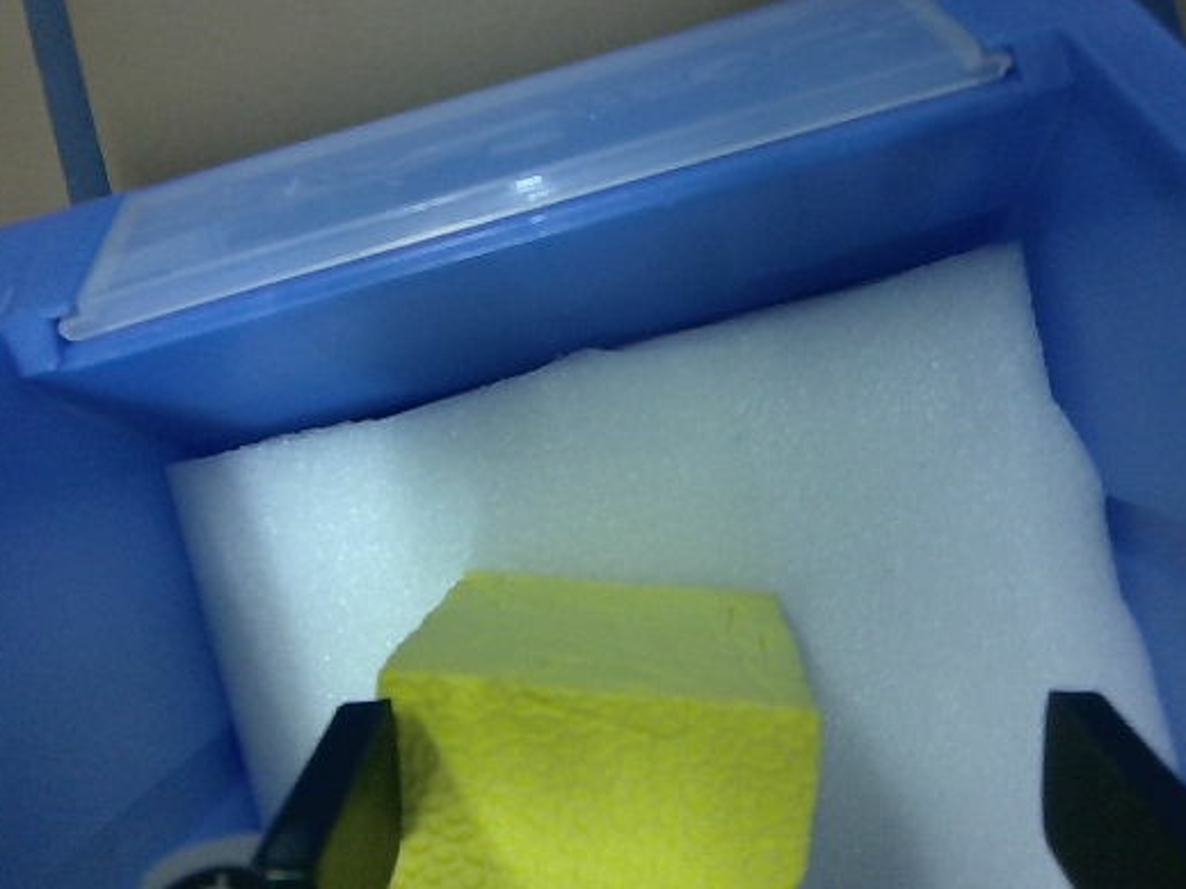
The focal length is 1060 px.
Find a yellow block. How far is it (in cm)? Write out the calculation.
Pixel: (606, 734)
Edges: (401, 731), (819, 731)
Size in the image = 819 - 401 = 418 px
Real size: about 5.6 cm
Distance from the camera = focal length * real size / size in the image = 1060 * 5.6 / 418 = 14.2 cm
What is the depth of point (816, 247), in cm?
18.9
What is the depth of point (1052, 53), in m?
0.161
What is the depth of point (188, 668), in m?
0.197
